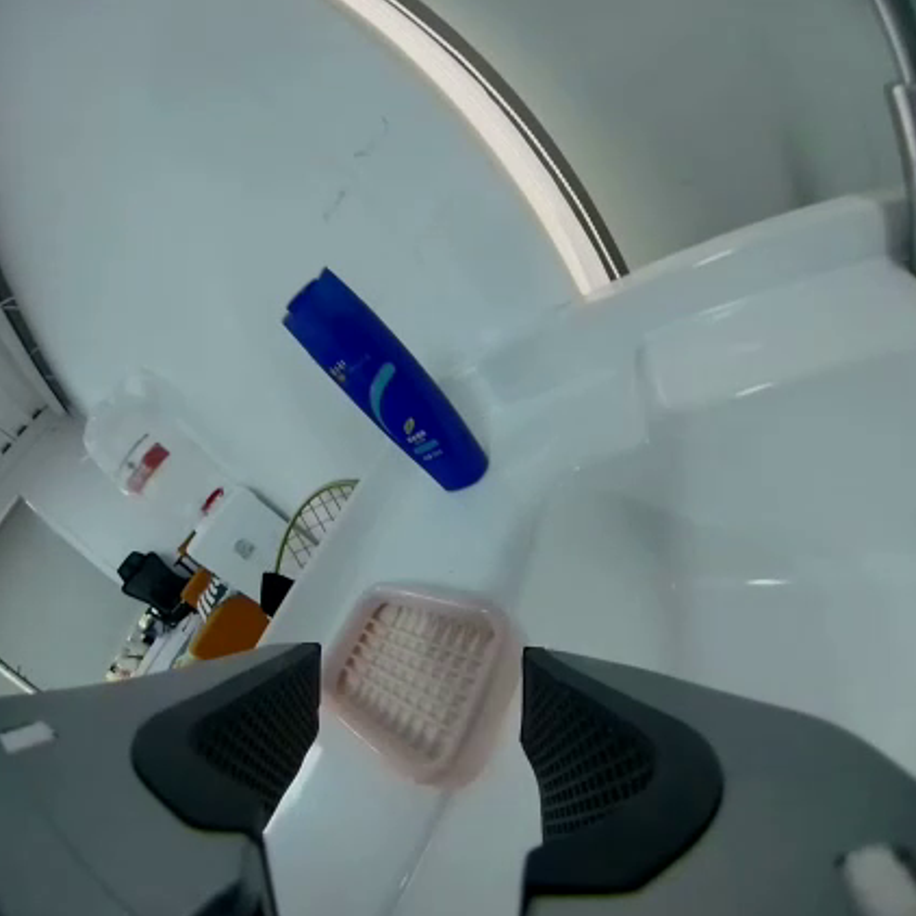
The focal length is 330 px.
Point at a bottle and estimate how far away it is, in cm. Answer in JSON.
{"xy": [385, 411], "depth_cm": 21.8}
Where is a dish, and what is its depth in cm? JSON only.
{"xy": [417, 682], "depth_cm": 15.8}
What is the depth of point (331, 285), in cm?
17.2
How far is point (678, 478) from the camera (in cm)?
14.1
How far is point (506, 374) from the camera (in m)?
0.273
